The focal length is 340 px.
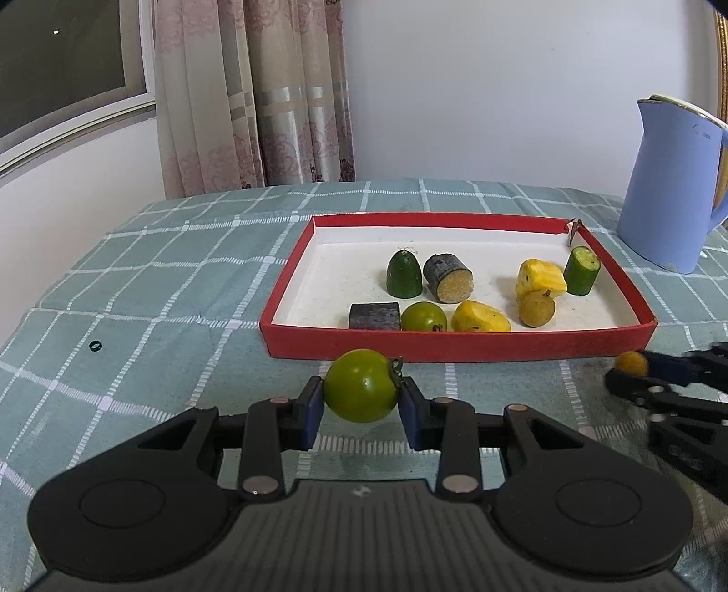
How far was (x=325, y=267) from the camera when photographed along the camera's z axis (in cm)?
34.5

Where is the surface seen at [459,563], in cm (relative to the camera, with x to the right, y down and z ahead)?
(1.6, 4.2, 4.1)

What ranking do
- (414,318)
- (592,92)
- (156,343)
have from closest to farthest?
(414,318) → (156,343) → (592,92)

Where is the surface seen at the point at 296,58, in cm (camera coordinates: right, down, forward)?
(-17.3, -66.2, 73.7)

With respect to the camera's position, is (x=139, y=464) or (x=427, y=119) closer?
(x=139, y=464)

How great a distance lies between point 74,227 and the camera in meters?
0.606

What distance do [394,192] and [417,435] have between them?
1.553ft

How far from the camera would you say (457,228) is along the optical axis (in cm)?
36.5

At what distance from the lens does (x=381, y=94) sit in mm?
1067

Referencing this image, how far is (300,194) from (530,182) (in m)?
0.929

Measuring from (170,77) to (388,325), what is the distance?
0.818m

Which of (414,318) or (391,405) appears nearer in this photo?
(391,405)

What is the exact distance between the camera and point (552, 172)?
1021 mm

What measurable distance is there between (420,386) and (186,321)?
0.218m

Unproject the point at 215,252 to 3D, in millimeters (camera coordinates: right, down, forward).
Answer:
(-181, -63, 395)

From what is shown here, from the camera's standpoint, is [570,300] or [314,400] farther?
[570,300]

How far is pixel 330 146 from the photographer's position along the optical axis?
1019 millimetres

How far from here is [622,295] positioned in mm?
250

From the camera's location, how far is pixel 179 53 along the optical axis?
55.4cm

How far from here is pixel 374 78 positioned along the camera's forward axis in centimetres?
103.5

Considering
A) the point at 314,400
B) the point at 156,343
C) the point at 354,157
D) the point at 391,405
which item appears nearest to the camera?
the point at 314,400

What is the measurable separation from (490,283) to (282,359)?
19.9 cm

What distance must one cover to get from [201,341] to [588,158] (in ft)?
4.233
